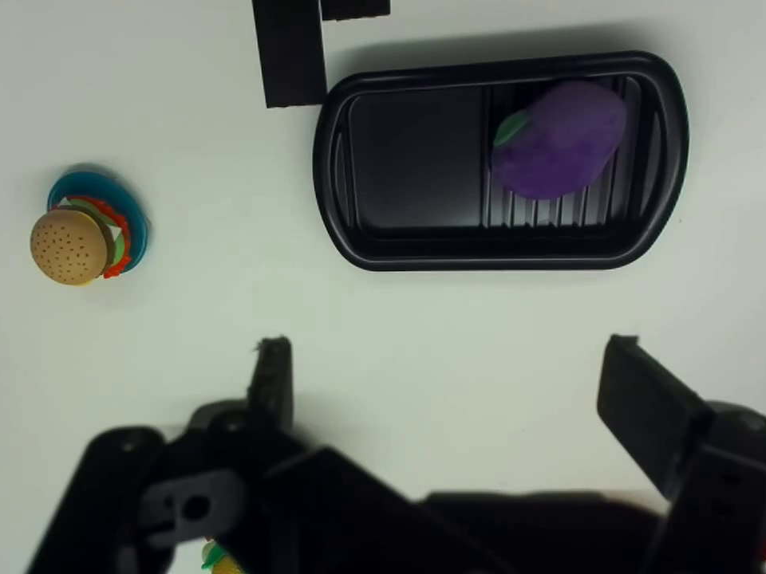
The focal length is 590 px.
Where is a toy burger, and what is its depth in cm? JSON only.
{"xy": [69, 248], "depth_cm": 49.4}
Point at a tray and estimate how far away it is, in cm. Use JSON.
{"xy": [416, 159], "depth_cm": 46.3}
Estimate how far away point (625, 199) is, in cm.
44.0
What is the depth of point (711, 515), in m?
0.083
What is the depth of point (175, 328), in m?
0.586
